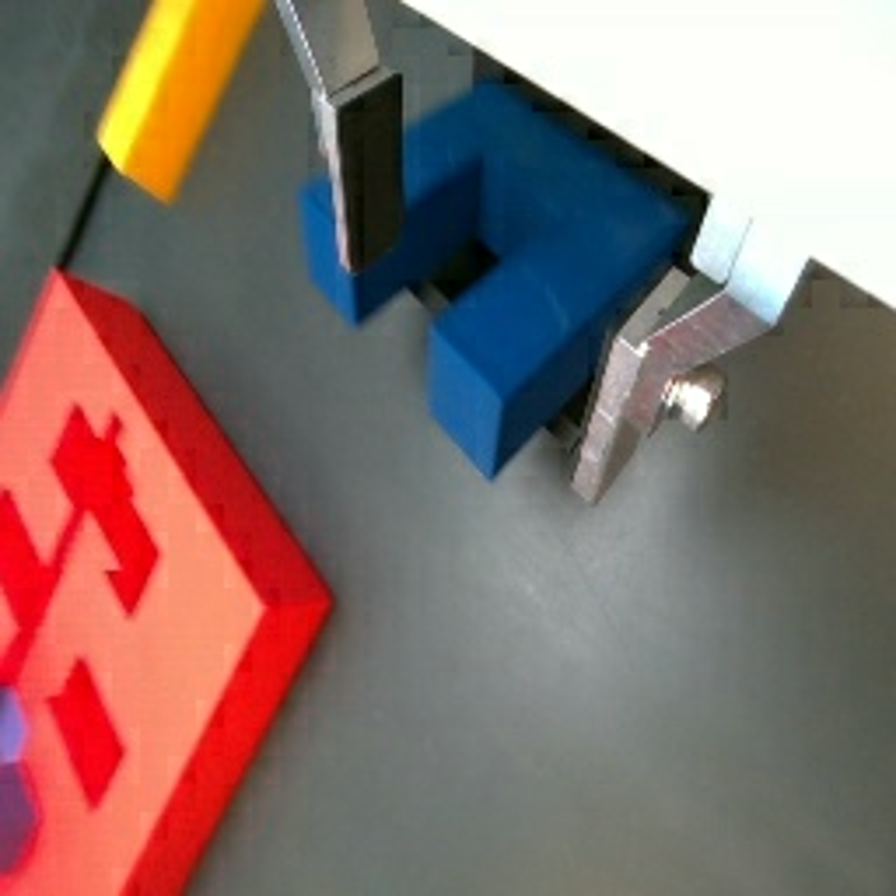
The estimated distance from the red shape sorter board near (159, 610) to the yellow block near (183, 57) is 25.2 centimeters.
